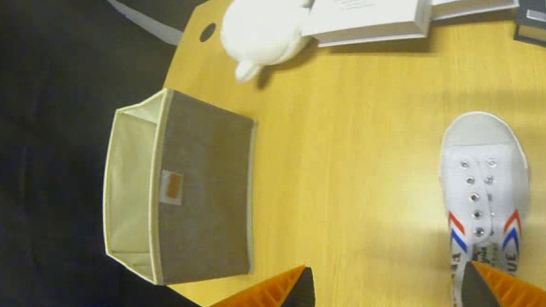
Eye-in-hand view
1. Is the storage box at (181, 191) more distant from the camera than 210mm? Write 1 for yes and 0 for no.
1
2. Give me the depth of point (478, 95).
277mm
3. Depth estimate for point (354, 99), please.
389mm
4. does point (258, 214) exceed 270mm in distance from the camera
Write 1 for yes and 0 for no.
1
